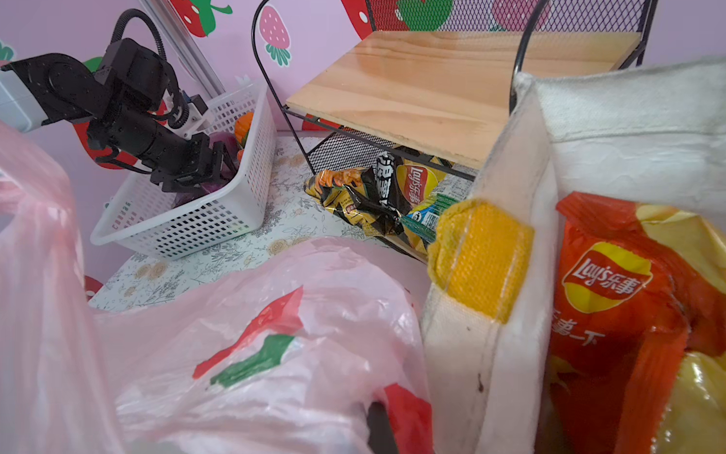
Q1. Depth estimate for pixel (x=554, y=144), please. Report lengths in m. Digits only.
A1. 0.146

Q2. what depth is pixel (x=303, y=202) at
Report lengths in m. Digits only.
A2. 0.539

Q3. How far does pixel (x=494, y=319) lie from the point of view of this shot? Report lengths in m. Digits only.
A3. 0.107

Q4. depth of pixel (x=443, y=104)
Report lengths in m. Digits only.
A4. 0.258

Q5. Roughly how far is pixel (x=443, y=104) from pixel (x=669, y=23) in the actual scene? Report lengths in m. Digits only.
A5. 0.267

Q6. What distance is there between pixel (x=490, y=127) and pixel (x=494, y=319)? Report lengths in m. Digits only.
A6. 0.150

